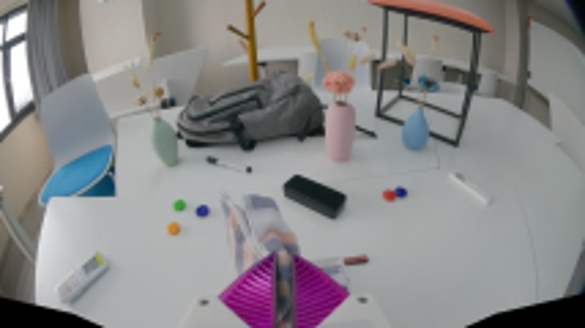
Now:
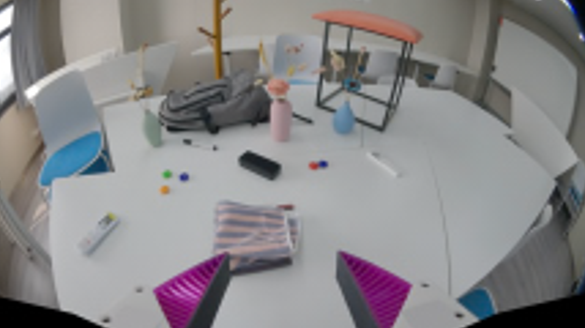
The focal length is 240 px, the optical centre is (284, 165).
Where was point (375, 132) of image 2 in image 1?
[449, 147]
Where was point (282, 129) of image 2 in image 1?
[342, 144]
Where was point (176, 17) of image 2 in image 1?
[205, 27]
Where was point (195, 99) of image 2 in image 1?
[223, 105]
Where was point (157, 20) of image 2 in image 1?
[184, 30]
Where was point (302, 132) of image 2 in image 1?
[364, 149]
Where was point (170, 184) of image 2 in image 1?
[183, 221]
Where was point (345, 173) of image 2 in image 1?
[430, 204]
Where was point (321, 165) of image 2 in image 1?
[398, 194]
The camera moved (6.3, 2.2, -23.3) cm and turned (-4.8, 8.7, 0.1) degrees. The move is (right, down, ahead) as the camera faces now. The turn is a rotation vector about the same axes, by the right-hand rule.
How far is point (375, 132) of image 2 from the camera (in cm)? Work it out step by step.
In image 1: (449, 147)
Lens distortion: too large to triangulate
Estimated depth ≈ 97.4 cm
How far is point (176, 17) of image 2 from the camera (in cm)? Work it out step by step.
In image 1: (205, 27)
Lens distortion: too large to triangulate
Estimated depth ≈ 213.9 cm
